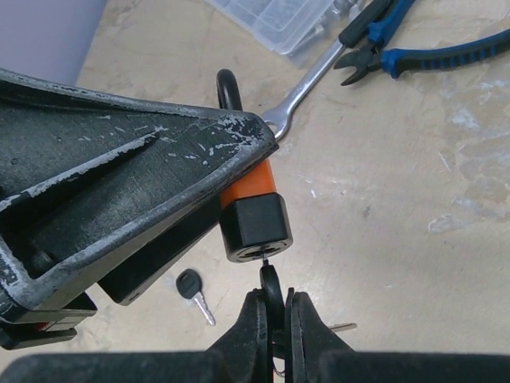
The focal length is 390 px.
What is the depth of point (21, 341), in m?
0.106
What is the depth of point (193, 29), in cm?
48.5
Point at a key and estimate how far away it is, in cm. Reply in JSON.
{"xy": [187, 281], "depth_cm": 39.3}
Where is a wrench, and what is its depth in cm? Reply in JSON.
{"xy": [278, 117], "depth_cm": 39.1}
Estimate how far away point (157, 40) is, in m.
0.511
